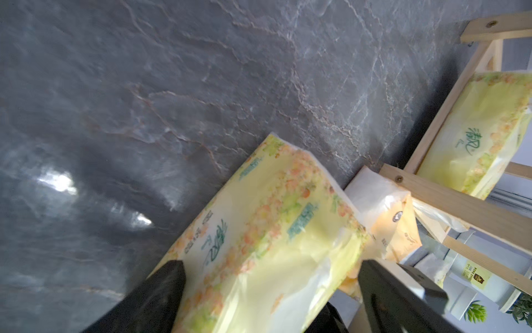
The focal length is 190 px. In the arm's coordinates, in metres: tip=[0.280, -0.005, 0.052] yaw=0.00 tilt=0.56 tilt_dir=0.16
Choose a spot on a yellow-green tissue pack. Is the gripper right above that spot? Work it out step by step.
Yellow-green tissue pack: pixel (475, 144)
Where the gripper would land: (236, 221)
Offset right in the picture ~ 0.190 m
Offset up in the picture ~ 0.037 m
Picture right, in the arm's axes = (cos(yaw), sin(yaw)) = (cos(0.00), sin(0.00)) = (1.000, 0.000)
Picture up, in the arm's axes = (-sin(yaw), cos(yaw)) = (0.000, 1.000)
Move = offset right * picture right + offset up * picture up = 0.190 * (1.000, 0.000) + 0.037 * (0.000, 1.000) = (0.190, 0.037) m
Goal = tip + move = (0.280, -0.005) + (0.190, 0.037) = (0.470, 0.032) m
Length of the move = sqrt(0.190**2 + 0.037**2) = 0.194 m
Lined up (within 0.02 m)? 0.194 >= 0.02, so no
